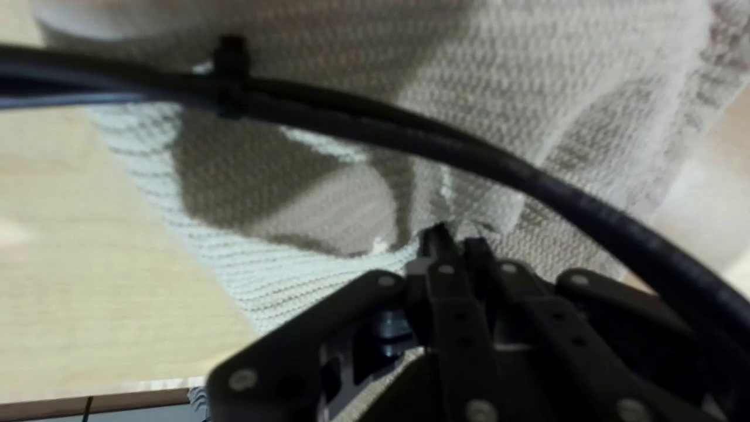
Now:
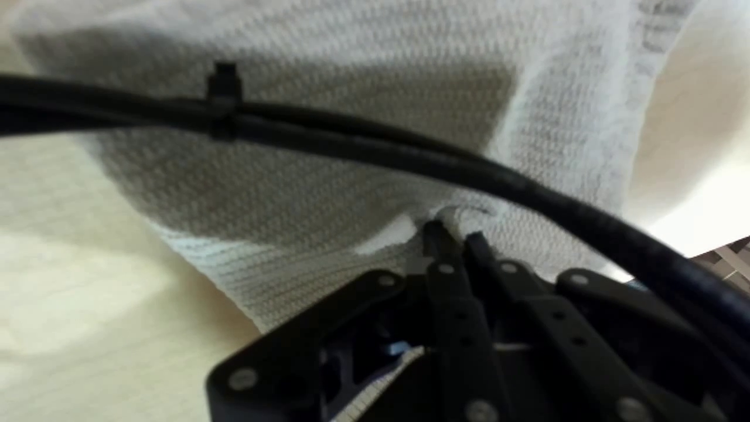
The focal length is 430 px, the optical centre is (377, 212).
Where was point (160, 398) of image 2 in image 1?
[145, 311]
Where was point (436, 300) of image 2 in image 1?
on the gripper
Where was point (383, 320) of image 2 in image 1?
on the gripper
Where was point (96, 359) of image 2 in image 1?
[129, 225]
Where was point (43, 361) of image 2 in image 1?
[75, 200]
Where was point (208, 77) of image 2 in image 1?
moved
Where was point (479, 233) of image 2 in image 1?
moved
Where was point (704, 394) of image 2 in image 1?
on the gripper
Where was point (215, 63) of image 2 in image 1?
moved
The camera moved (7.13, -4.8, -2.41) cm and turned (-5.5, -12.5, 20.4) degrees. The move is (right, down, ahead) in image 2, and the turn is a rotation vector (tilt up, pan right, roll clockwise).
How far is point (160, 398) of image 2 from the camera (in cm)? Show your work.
Match in image 1: (145, 311)
Lens distortion: small
With the camera's turn undone = (145, 311) rotated by (5.5, 12.5, -20.4) degrees = (293, 315)
Disparity in x = 293 - 160 = 133 px
Pixels from centre = 293 - 377 = -84 px
Depth = (focal length × move right - pixels from centre × move ahead) / disparity = (430 × 7.13 - (-84) × (-2.41)) / 133 = (3065.9 - 202.44) / 133 = 2863.46 / 133 = 21.5 cm
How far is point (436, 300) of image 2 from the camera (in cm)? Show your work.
Match in image 1: it moves with the camera, so can't triangulate
Depth by eye ≈ 10.5 cm
